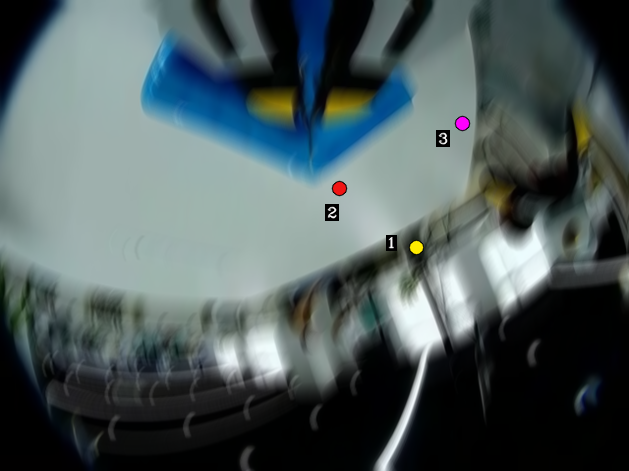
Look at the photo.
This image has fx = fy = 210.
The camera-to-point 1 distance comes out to 0.805 metres.
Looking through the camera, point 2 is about 0.322 metres away.
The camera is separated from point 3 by 0.245 metres.
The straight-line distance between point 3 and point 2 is 0.241 metres.
